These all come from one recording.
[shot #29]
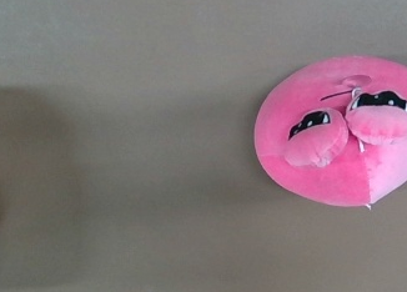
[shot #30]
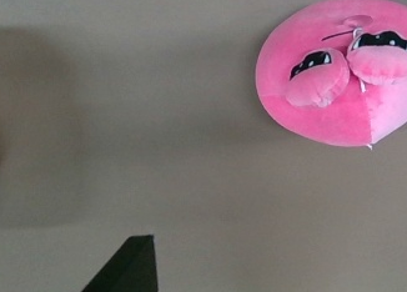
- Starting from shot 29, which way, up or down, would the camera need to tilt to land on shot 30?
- down
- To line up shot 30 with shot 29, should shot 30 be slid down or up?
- down
